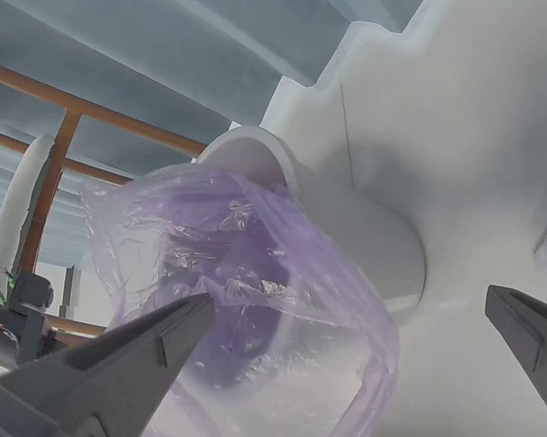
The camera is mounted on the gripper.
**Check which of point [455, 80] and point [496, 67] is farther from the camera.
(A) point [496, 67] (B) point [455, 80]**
B

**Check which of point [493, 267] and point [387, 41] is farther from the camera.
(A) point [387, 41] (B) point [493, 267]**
A

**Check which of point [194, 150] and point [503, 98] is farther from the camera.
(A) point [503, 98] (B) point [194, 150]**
B

